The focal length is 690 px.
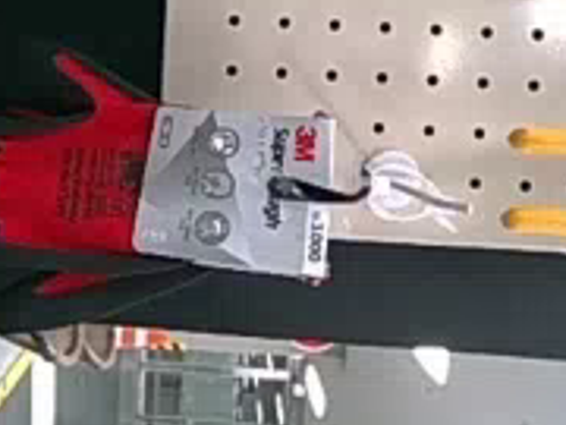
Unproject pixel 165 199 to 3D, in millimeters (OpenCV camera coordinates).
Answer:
(-54, -6, 305)

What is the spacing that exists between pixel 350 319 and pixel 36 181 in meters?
0.25

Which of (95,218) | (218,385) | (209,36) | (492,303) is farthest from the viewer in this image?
(218,385)

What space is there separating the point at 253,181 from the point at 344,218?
109 millimetres

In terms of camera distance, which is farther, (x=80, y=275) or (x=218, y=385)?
(x=218, y=385)

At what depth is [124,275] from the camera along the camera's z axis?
300 mm

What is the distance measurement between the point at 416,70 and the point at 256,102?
93 mm

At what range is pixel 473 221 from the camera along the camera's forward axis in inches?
16.46

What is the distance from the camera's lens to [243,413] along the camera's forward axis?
373.2cm

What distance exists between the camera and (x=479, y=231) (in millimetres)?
419

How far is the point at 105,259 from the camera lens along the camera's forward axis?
0.971 ft

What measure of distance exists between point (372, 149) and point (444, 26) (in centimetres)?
8.1

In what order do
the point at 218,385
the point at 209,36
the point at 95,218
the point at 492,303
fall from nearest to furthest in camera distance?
the point at 95,218, the point at 209,36, the point at 492,303, the point at 218,385

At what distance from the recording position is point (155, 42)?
44.0cm

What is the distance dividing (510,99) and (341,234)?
0.406 feet

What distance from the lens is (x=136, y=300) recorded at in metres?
0.31

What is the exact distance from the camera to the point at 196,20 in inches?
15.18

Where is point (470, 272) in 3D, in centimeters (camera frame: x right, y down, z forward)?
(12.1, 3.8, 48.1)

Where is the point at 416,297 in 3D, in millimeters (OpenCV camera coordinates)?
(87, 56, 480)

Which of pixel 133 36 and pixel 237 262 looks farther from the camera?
pixel 133 36

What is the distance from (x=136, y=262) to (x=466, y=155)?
21.1 centimetres

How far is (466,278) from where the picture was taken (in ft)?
1.58

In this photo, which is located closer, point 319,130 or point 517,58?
point 319,130
